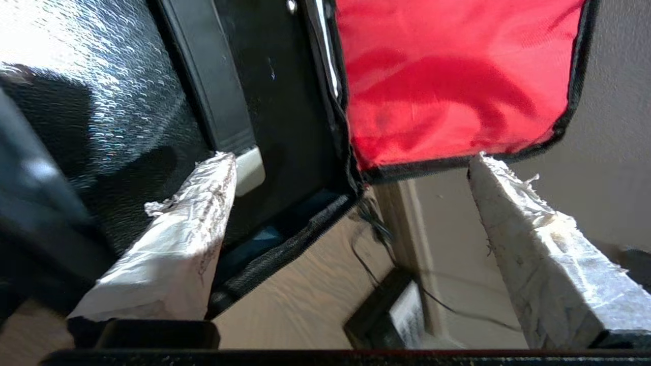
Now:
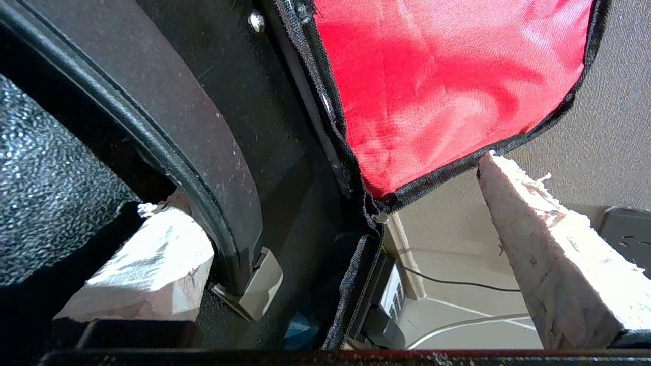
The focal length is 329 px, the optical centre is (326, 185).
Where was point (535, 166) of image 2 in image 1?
hidden
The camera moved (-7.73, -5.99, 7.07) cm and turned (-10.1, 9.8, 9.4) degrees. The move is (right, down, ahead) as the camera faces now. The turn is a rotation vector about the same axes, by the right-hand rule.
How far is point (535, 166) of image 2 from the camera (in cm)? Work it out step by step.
Match in image 1: hidden, so can't triangulate
Estimated depth ≈ 35.1 cm
